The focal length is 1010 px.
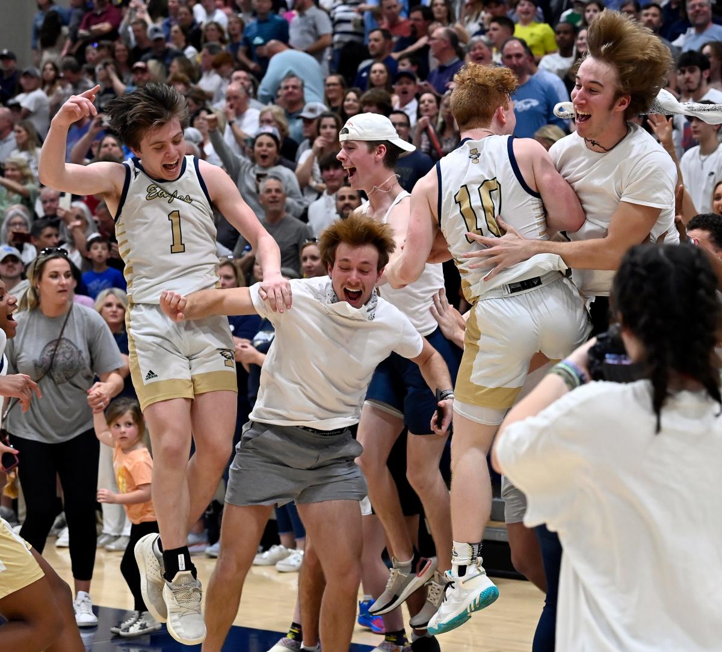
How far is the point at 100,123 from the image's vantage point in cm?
1159

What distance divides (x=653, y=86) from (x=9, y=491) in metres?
5.01

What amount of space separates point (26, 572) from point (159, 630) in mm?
2247

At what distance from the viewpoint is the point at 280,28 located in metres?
12.5

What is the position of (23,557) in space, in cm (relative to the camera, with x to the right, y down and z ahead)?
(-124, 85, 371)

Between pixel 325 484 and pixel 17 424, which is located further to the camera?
pixel 17 424

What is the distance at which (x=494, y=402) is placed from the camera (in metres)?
3.84

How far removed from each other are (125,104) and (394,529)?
237cm

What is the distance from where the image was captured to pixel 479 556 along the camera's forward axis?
3.84m

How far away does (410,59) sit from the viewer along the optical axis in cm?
1035

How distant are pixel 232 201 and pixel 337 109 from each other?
5.97 meters

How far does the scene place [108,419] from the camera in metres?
6.35

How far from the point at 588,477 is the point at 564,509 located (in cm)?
12

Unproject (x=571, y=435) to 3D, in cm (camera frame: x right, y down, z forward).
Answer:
(47, 25, 227)

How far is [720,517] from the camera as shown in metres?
2.33

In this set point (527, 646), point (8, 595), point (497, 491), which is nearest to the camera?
point (8, 595)

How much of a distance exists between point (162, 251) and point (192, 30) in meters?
10.4

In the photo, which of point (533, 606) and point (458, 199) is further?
point (533, 606)

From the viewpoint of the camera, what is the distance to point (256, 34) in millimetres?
12625

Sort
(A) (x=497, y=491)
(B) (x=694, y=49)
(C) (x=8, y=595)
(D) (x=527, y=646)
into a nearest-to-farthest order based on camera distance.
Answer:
(C) (x=8, y=595)
(D) (x=527, y=646)
(A) (x=497, y=491)
(B) (x=694, y=49)

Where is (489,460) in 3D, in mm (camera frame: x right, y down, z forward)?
(881, 922, 6910)

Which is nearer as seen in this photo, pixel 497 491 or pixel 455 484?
pixel 455 484

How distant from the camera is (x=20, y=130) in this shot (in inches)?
474
